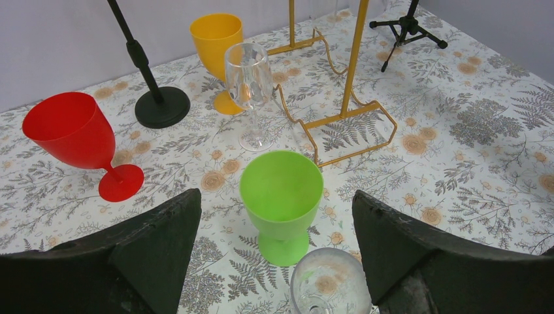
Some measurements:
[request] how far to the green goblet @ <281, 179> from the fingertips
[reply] 17.9 cm.
